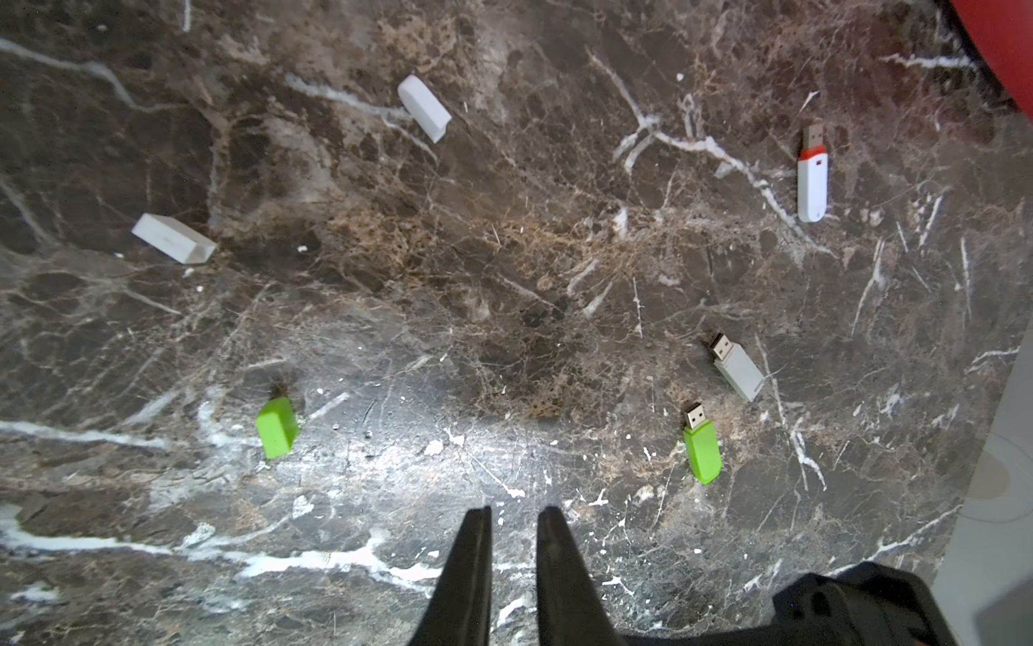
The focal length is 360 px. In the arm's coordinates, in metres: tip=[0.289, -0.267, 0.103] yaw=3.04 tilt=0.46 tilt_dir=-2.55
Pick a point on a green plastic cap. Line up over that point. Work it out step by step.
Green plastic cap: pixel (277, 425)
Where the gripper would land: (446, 397)
Offset right in the image ≈ -0.068 m
Offset up in the image ≈ 0.005 m (measured in the arm's xy plane; from this camera angle, the point appears below the landing spot)
Image right, in the arm's axes = (cos(yaw), sin(yaw)) = (cos(3.04), sin(3.04)) = (-0.995, 0.101)
Image up, in the arm's axes = (-sin(yaw), cos(yaw)) = (-0.101, -0.995)
Move = offset right × image right + offset up × image up = -0.068 × (-0.995, 0.101) + 0.005 × (-0.101, -0.995) = (0.067, -0.012) m
New position = tip + move = (0.289, -0.267) + (0.067, -0.012) = (0.356, -0.279) m
Length of the move = √(0.067² + (-0.012)²) = 0.068 m
Lined up before the move (within 0.02 m)? 0.068 ≥ 0.02, so no
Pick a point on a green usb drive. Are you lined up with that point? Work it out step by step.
Green usb drive: pixel (701, 436)
Where the gripper would land: (446, 397)
Offset right in the image ≈ 0.162 m
Offset up in the image ≈ -0.043 m
Image right, in the arm's axes = (cos(yaw), sin(yaw)) = (cos(3.04), sin(3.04)) = (-0.995, 0.101)
Image up, in the arm's axes = (-sin(yaw), cos(yaw)) = (-0.101, -0.995)
Move = offset right × image right + offset up × image up = 0.162 × (-0.995, 0.101) + (-0.043) × (-0.101, -0.995) = (-0.157, 0.059) m
New position = tip + move = (0.289, -0.267) + (-0.157, 0.059) = (0.132, -0.208) m
Length of the move = √((-0.157)² + 0.059²) = 0.168 m
Lined up (within 0.02 m)? 0.168 ≥ 0.02, so no
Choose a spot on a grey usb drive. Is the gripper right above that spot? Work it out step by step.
Grey usb drive: pixel (733, 362)
Where the gripper would land: (446, 397)
Offset right in the image ≈ 0.184 m
Offset up in the image ≈ 0.002 m
Image right, in the arm's axes = (cos(yaw), sin(yaw)) = (cos(3.04), sin(3.04)) = (-0.995, 0.101)
Image up, in the arm's axes = (-sin(yaw), cos(yaw)) = (-0.101, -0.995)
Move = offset right × image right + offset up × image up = 0.184 × (-0.995, 0.101) + 0.002 × (-0.101, -0.995) = (-0.183, 0.017) m
New position = tip + move = (0.289, -0.267) + (-0.183, 0.017) = (0.106, -0.250) m
Length of the move = √((-0.183)² + 0.017²) = 0.184 m
Lined up (within 0.02 m)? 0.184 ≥ 0.02, so no
